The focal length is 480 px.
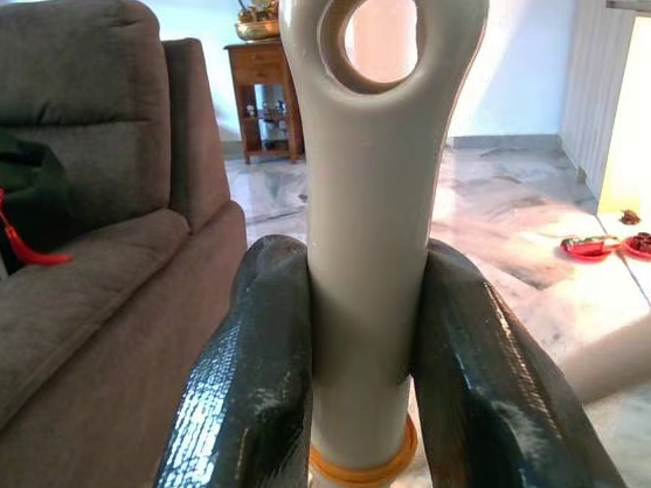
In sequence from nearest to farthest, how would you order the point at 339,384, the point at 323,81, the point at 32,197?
1. the point at 323,81
2. the point at 339,384
3. the point at 32,197

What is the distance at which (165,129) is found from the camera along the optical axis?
0.900 meters

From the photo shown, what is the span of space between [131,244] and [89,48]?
0.349 m

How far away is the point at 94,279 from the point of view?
76.7cm

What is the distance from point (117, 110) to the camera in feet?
2.769

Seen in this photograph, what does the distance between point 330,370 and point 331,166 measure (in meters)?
0.039

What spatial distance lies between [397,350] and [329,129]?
0.041 m

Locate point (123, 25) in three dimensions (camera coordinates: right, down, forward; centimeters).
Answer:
(-35.6, -38.5, 82.3)

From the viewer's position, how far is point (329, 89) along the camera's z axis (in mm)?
62

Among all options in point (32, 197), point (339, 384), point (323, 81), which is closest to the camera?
point (323, 81)

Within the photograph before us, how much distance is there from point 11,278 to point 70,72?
36.6 centimetres

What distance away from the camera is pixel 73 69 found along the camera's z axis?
0.823m

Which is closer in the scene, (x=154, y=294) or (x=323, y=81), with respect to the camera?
(x=323, y=81)

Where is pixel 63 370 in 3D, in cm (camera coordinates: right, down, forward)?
(-37.1, 18.0, 67.7)

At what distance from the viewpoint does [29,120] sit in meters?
0.866

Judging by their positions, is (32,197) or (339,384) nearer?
(339,384)

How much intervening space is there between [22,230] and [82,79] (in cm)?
28.0

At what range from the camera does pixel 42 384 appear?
2.070 feet

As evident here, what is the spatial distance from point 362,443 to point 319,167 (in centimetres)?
5.8

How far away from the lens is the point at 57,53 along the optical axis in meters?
0.819

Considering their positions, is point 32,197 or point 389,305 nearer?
point 389,305

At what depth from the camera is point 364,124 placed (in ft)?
0.209

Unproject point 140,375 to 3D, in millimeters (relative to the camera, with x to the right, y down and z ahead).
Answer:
(-324, 230, 838)
